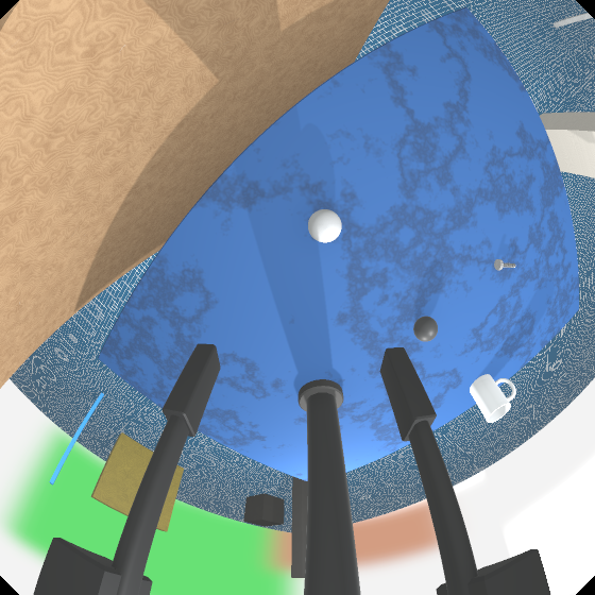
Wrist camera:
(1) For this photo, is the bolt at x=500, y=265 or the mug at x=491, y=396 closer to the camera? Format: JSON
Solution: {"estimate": "bolt"}
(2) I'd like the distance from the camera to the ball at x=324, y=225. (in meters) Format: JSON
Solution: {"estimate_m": 0.291}
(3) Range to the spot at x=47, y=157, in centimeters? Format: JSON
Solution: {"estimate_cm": 12.6}
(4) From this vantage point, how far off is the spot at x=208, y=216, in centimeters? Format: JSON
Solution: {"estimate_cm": 32.4}
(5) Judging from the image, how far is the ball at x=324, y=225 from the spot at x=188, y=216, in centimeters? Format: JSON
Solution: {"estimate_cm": 19.1}
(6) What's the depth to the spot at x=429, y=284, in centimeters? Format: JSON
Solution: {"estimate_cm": 37.1}
